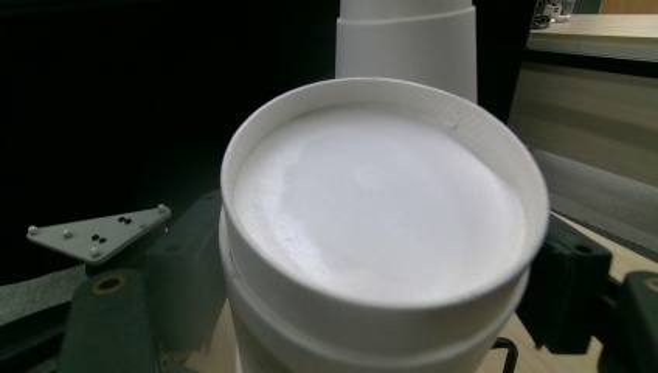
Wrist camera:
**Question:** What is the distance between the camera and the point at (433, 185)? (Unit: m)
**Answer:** 0.084m.

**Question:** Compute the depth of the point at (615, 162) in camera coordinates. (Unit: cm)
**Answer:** 127.9cm.

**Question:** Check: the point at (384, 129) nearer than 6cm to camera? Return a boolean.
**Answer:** False

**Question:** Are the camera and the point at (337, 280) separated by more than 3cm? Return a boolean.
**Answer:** True

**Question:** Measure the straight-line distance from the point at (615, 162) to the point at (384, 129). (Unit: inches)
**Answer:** 63.3in.

